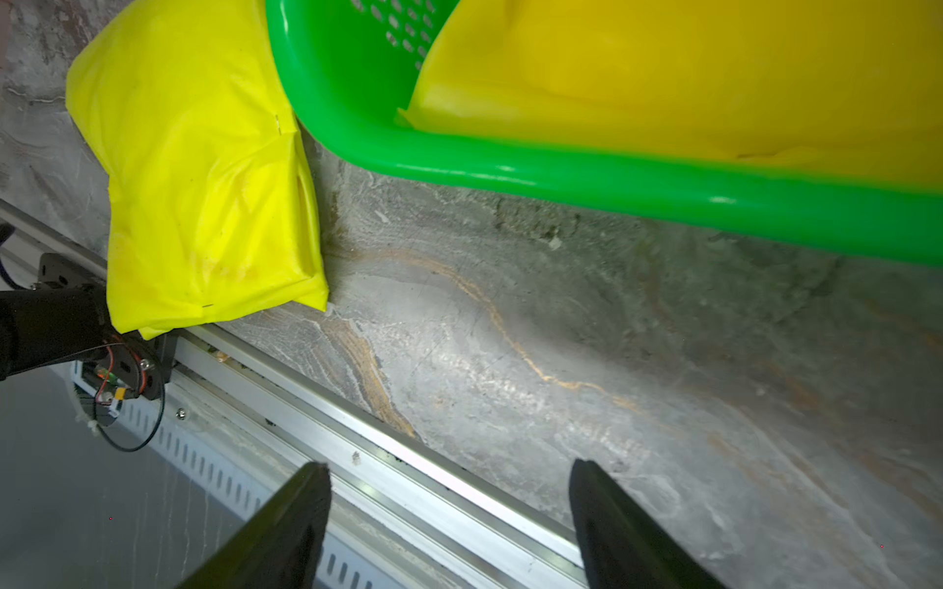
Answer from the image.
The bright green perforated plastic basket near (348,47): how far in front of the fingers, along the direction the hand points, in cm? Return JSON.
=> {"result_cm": 10.5}
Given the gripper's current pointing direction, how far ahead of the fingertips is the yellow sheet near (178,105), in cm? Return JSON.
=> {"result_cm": 18.4}
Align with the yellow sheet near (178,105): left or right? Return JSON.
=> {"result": "left"}
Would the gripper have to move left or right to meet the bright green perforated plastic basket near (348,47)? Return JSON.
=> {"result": "left"}
